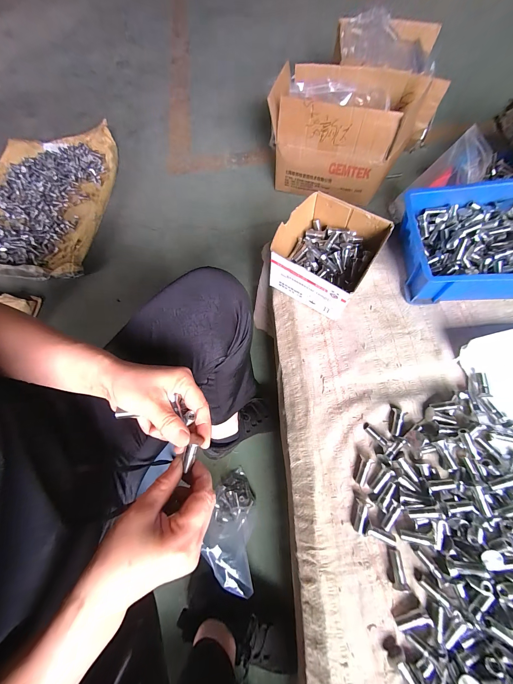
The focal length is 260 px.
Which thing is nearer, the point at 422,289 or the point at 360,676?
the point at 360,676

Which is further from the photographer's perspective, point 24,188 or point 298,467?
point 24,188

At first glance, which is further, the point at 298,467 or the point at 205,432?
the point at 298,467

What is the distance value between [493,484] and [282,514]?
39.7 cm

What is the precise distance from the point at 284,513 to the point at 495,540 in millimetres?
377

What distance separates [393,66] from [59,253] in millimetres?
1240

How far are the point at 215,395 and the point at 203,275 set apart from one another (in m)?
0.209

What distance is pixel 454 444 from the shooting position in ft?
1.067

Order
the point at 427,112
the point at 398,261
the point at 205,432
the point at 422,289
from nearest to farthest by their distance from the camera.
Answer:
the point at 205,432, the point at 422,289, the point at 398,261, the point at 427,112

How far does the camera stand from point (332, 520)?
31.3cm

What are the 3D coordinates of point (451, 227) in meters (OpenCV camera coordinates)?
(0.309, -0.181, 0.405)

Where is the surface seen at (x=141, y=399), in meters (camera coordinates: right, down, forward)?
(-0.108, 0.054, 0.241)

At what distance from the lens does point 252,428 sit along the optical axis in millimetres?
575

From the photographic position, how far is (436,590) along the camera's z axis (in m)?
0.279

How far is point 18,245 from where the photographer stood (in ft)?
2.978

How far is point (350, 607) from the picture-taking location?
28.3 centimetres

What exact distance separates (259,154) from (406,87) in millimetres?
522

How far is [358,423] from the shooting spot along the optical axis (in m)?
0.352

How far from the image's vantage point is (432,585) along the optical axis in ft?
0.923

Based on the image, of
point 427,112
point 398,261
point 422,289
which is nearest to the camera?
point 422,289

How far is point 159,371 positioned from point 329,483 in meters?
0.254

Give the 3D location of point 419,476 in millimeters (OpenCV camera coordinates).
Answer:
(204, 168, 319)

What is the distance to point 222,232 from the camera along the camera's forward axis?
90.0cm
